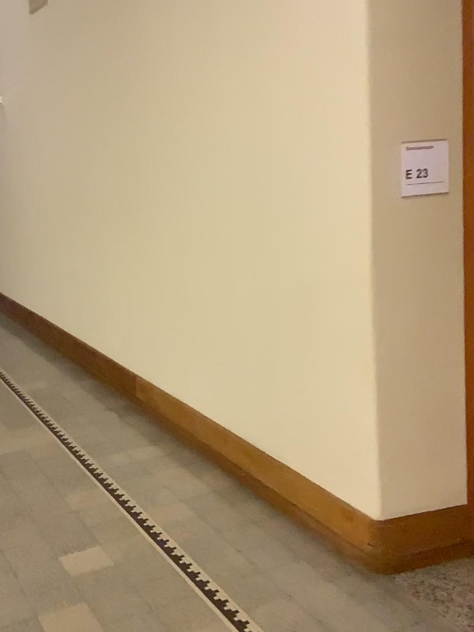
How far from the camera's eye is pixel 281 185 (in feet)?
11.6

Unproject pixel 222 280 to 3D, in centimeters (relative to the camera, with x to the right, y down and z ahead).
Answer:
(-8, -19, 418)

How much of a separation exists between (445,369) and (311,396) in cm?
61

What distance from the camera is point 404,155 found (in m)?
3.05

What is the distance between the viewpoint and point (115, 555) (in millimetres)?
3517

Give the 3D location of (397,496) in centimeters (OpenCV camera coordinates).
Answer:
(65, 73, 329)

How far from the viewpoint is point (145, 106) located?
471 centimetres

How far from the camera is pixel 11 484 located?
14.0 feet

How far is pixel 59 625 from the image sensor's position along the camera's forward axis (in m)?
3.02

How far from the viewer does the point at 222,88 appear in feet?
12.7

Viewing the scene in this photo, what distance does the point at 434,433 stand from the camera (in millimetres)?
3337

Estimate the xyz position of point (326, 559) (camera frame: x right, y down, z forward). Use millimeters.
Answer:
(377, 1023, 3415)

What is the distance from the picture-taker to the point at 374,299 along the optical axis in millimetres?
3110

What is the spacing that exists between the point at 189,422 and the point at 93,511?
952mm

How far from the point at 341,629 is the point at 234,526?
0.91 m

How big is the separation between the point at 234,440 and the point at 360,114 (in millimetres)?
1986

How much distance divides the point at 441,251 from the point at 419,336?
36 cm
